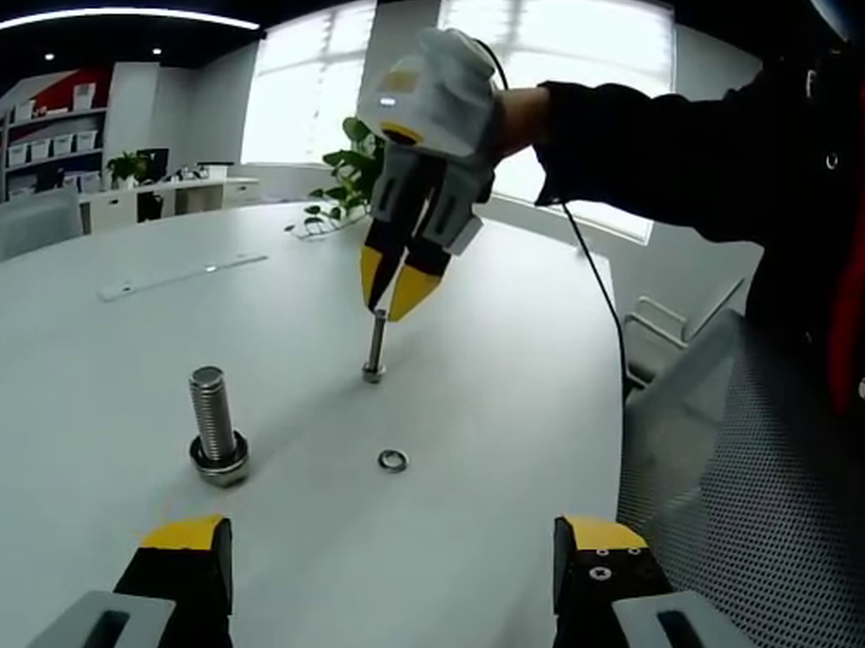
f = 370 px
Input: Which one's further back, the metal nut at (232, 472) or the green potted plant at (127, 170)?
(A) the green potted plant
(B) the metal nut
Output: A
